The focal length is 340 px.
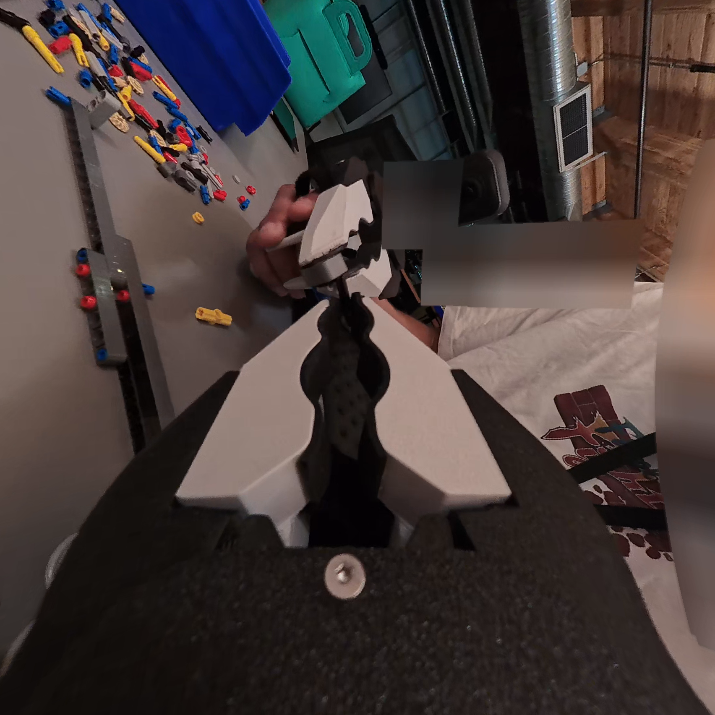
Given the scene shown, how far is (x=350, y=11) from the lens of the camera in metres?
0.954

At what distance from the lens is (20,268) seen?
0.395 feet

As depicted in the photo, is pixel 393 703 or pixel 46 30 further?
pixel 46 30

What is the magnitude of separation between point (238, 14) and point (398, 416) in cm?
40.2

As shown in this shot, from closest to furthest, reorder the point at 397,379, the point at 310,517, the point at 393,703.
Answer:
1. the point at 393,703
2. the point at 397,379
3. the point at 310,517

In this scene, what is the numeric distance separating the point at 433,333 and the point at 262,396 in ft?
1.348

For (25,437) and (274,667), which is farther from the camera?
(25,437)

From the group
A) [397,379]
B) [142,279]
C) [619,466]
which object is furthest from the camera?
[619,466]

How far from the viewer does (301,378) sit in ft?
0.302

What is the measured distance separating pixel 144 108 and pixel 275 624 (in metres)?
0.328

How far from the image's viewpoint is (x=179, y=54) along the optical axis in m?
0.308

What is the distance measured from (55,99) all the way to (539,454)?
0.878 feet

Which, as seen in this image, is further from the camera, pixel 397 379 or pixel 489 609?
pixel 397 379

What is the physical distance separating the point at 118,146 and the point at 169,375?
0.513 ft

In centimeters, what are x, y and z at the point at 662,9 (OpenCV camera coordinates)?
(215.3, -246.2, 231.7)

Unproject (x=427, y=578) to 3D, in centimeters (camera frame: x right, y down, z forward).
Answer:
(1.0, 3.2, 5.2)

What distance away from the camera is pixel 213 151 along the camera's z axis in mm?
332

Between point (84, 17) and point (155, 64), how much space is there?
0.092 meters

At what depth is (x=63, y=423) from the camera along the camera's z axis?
0.113 metres

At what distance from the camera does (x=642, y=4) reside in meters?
2.403

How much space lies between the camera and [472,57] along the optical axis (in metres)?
4.467

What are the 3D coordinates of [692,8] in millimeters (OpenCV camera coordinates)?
(2184, -2280, 2142)

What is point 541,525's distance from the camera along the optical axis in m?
0.062
